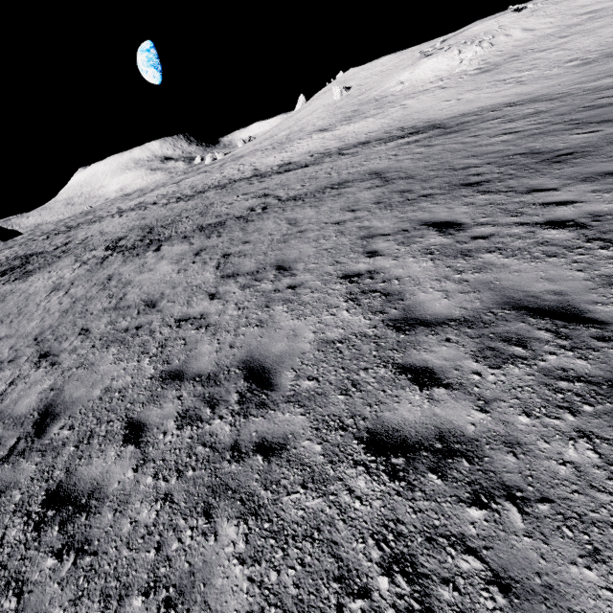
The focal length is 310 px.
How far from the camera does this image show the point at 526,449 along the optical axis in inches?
105

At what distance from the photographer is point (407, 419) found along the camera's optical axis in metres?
3.29

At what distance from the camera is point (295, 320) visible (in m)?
5.81

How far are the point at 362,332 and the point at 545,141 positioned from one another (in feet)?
38.1

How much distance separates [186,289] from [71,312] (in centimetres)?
489

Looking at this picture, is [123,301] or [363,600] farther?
[123,301]

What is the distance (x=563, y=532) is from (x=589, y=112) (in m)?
17.1

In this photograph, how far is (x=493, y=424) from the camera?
2951 mm

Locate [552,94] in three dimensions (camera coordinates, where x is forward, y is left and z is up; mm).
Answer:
(18891, -15142, 13076)

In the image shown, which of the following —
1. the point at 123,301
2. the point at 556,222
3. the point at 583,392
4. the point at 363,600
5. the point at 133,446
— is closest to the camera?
the point at 363,600

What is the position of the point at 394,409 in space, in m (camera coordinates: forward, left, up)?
(3.45, -0.99, -1.16)

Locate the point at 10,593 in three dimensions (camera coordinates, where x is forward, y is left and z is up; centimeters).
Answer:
(297, 288, -278)

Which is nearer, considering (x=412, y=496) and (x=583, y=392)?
(x=412, y=496)

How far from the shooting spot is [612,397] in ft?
9.30

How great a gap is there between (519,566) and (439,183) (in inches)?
425

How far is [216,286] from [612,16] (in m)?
50.3

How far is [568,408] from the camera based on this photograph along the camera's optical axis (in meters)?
2.87

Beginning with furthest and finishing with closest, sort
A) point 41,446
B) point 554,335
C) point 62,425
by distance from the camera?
point 62,425, point 41,446, point 554,335

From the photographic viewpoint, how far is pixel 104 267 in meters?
15.3

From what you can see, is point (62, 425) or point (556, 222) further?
point (556, 222)

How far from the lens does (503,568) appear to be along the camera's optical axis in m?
2.07

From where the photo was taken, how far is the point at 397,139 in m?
22.6

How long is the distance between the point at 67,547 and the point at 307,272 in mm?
6008
